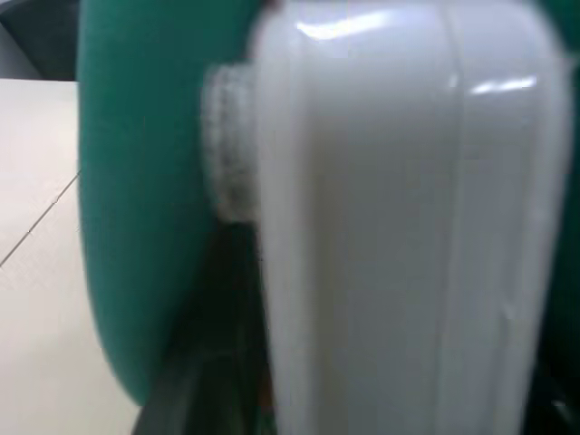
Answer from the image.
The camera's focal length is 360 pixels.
- I want to know how far point <30, 275> is from the camera. A rough figure will do.
- 28cm, roughly.
